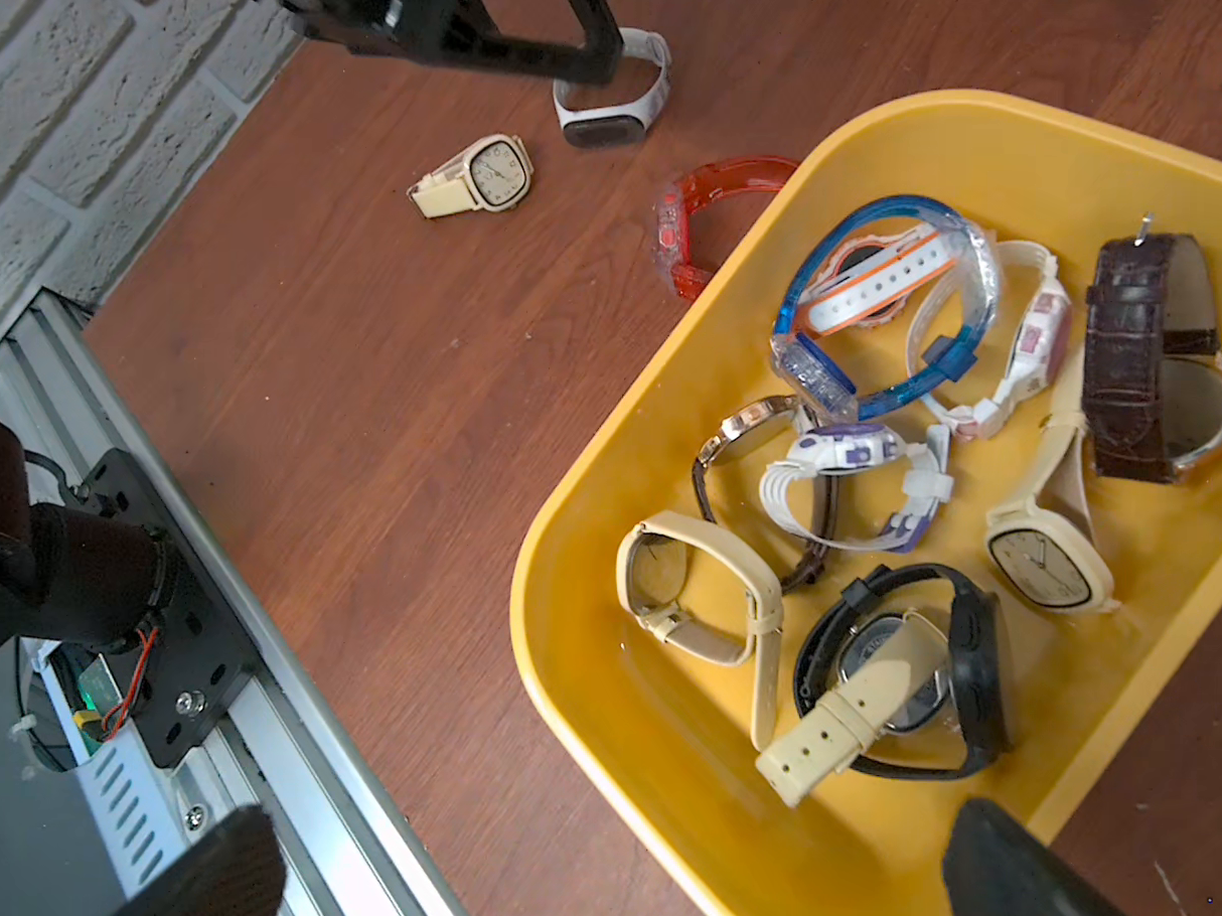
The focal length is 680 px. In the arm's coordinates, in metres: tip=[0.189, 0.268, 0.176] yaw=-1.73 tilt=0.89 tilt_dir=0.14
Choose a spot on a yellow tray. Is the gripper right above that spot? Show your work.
Yellow tray: pixel (820, 886)
Going straight down, the gripper lands at: (786, 787)
Offset right in the picture ≈ 0.012 m
Offset up in the picture ≈ -0.024 m
Picture right, in the arm's axes = (cos(yaw), sin(yaw)) = (cos(-1.73), sin(-1.73)) = (-0.159, -0.987)
Picture up, in the arm's axes = (-sin(yaw), cos(yaw)) = (0.987, -0.159)
Move = offset right * picture right + offset up * picture up = 0.012 * (-0.159, -0.987) + (-0.024) * (0.987, -0.159) = (-0.026, -0.008) m
Goal = tip + move = (0.189, 0.268) + (-0.026, -0.008) = (0.163, 0.260) m
Length of the move = sqrt((-0.026)^2 + (-0.008)^2) = 0.027 m
Lined up (within 0.02 m)? 0.027 >= 0.02, so no
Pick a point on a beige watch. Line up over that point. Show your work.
Beige watch: pixel (652, 559)
Going straight down, the gripper lands at: (786, 787)
Offset right in the picture ≈ -0.043 m
Offset up in the picture ≈ 0.077 m
Picture right, in the arm's axes = (cos(yaw), sin(yaw)) = (cos(-1.73), sin(-1.73)) = (-0.159, -0.987)
Picture up, in the arm's axes = (-sin(yaw), cos(yaw)) = (0.987, -0.159)
Move = offset right * picture right + offset up * picture up = -0.043 * (-0.159, -0.987) + 0.077 * (0.987, -0.159) = (0.083, 0.030) m
Goal = tip + move = (0.189, 0.268) + (0.083, 0.030) = (0.272, 0.298) m
Length of the move = sqrt(0.083^2 + 0.030^2) = 0.088 m
Lined up to begin with (within 0.02 m)? 0.088 >= 0.02, so no
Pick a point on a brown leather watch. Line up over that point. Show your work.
Brown leather watch: pixel (1149, 324)
Going straight down, the gripper lands at: (786, 787)
Offset right in the picture ≈ 0.118 m
Offset up in the picture ≈ 0.115 m
Picture right, in the arm's axes = (cos(yaw), sin(yaw)) = (cos(-1.73), sin(-1.73)) = (-0.159, -0.987)
Picture up, in the arm's axes = (-sin(yaw), cos(yaw)) = (0.987, -0.159)
Move = offset right * picture right + offset up * picture up = 0.118 * (-0.159, -0.987) + 0.115 * (0.987, -0.159) = (0.095, -0.135) m
Goal = tip + move = (0.189, 0.268) + (0.095, -0.135) = (0.284, 0.133) m
Length of the move = sqrt(0.095^2 + (-0.135)^2) = 0.165 m
Lined up to begin with (within 0.02 m)? 0.165 >= 0.02, so no
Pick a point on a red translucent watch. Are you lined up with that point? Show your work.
Red translucent watch: pixel (760, 173)
Going straight down, the gripper lands at: (786, 787)
Offset right in the picture ≈ 0.010 m (measured parallel to the ground, though from here the point appears left of the landing spot)
Offset up in the picture ≈ 0.244 m
Picture right, in the arm's axes = (cos(yaw), sin(yaw)) = (cos(-1.73), sin(-1.73)) = (-0.159, -0.987)
Picture up, in the arm's axes = (-sin(yaw), cos(yaw)) = (0.987, -0.159)
Move = offset right * picture right + offset up * picture up = 0.010 * (-0.159, -0.987) + 0.244 * (0.987, -0.159) = (0.239, -0.049) m
Goal = tip + move = (0.189, 0.268) + (0.239, -0.049) = (0.428, 0.219) m
Length of the move = sqrt(0.239^2 + (-0.049)^2) = 0.244 m
Lined up (within 0.02 m)? 0.244 >= 0.02, so no
